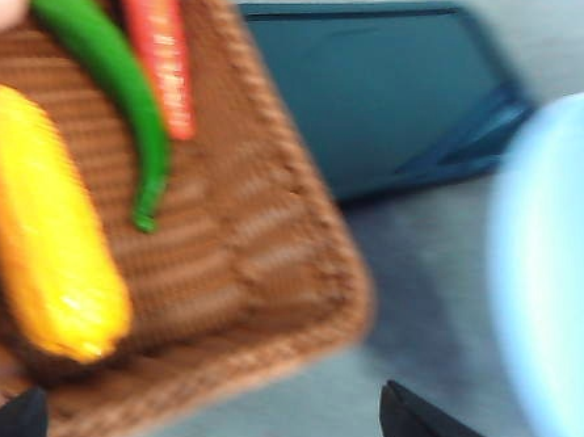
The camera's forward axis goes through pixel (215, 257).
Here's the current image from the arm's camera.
Q1. in camera coordinates (x right, y down, z forward), what is the position of the green chili pepper? use mm.
A1. [-84, -139, 332]

Q2. Relative to the camera, where is the corn? Axes are x right, y down, z forward; units are mm.
A2. [-64, 13, 254]

